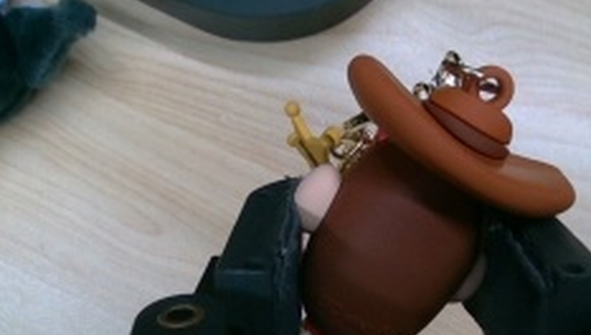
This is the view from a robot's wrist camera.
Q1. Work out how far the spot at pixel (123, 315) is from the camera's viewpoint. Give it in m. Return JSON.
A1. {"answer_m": 0.256}

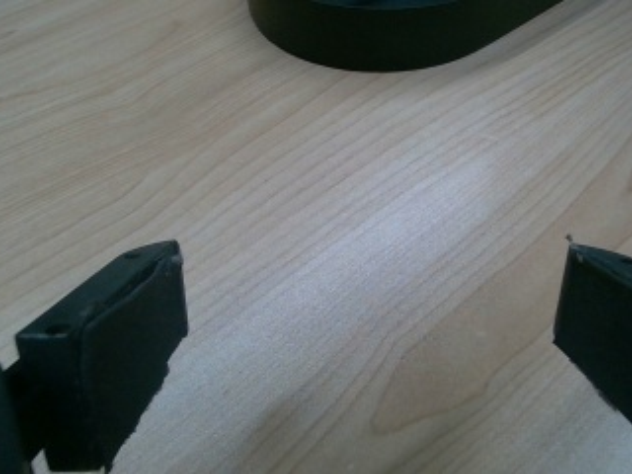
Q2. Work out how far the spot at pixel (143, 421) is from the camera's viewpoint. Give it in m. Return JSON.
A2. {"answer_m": 0.125}

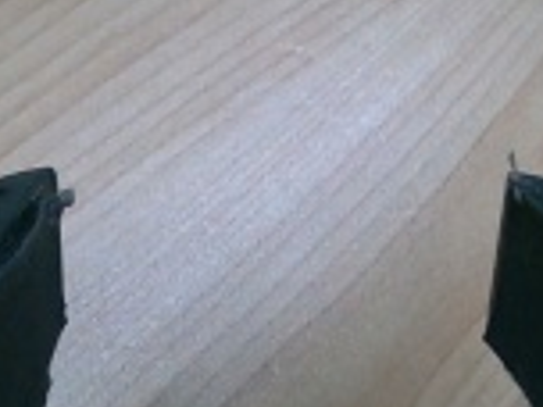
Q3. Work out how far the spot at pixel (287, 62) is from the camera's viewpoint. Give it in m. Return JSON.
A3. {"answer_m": 0.163}

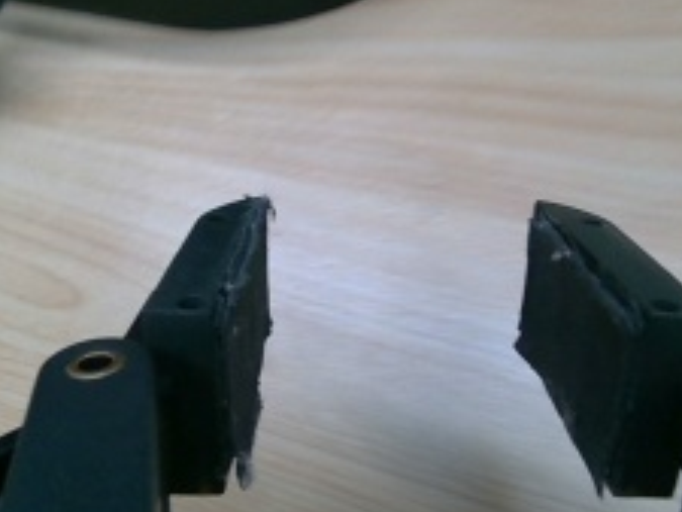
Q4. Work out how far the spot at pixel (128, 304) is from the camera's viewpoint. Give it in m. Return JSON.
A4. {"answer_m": 0.155}

